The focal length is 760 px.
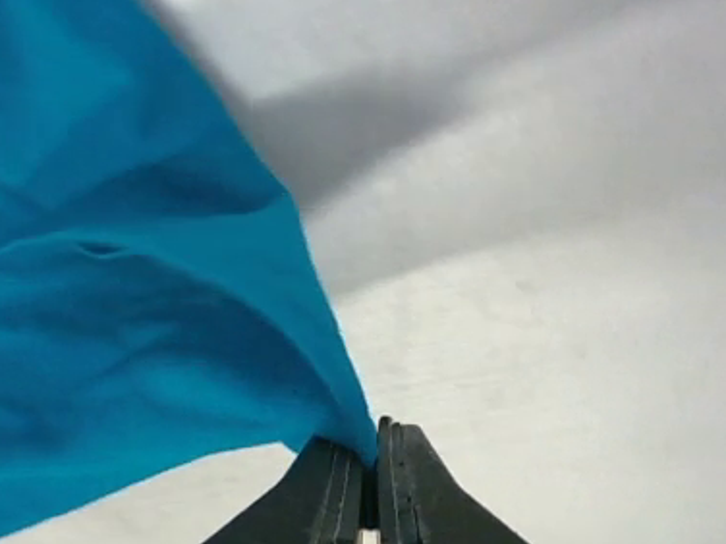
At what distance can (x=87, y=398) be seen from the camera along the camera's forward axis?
0.944 feet

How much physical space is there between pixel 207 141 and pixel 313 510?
0.548ft

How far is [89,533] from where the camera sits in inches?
14.86

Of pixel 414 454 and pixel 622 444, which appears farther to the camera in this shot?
pixel 622 444

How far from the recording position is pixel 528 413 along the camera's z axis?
28.6cm

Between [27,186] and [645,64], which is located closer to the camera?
[645,64]

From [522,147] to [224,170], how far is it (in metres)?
0.092

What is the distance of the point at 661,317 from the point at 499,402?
0.222 ft

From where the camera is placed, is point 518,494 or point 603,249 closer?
point 603,249

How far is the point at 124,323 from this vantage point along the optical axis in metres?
0.273

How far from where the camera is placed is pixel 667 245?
0.781 feet

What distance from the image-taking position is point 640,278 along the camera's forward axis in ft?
0.807

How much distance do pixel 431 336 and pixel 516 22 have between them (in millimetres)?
112

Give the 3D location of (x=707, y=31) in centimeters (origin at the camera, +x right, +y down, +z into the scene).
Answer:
(9.1, -6.3, 20.2)

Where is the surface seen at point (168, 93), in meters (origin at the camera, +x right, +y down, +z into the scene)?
(-0.057, -0.053, 0.230)

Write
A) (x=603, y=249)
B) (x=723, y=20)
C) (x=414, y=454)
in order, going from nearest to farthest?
(x=414, y=454) < (x=723, y=20) < (x=603, y=249)

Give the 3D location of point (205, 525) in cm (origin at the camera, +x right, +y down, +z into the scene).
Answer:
(-7.6, 12.2, 35.8)

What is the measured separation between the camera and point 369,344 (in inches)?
11.02

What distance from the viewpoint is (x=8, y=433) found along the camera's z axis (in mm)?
305

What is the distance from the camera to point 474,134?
0.229m

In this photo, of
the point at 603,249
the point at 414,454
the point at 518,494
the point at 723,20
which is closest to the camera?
the point at 414,454

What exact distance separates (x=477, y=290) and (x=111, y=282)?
128 millimetres

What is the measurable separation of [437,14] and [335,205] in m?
0.068
